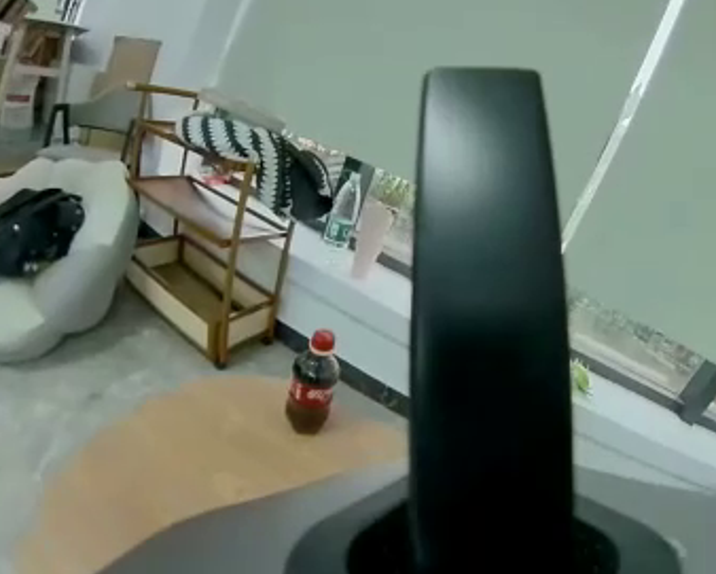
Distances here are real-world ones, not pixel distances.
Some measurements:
The spot at (642, 73) and the spot at (276, 369) sit about 163.8 centimeters from each other.
The depth at the spot at (467, 314) is 6.0 centimeters.
The depth at the spot at (615, 407) is 78.9 centimeters.
The camera sees the spot at (666, 433) at a depth of 69.4 centimeters.
When the spot at (276, 369) and the spot at (598, 115) are compared by camera distance, the farther is the spot at (276, 369).
